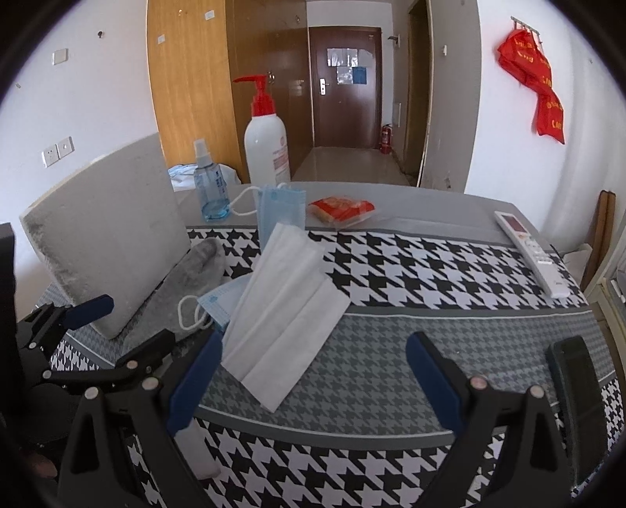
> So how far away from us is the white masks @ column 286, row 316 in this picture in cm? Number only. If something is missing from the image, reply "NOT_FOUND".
18.2
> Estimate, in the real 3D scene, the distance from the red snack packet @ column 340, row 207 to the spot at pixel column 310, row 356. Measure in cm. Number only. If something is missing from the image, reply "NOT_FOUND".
19.4
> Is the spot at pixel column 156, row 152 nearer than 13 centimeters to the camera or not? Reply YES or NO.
NO
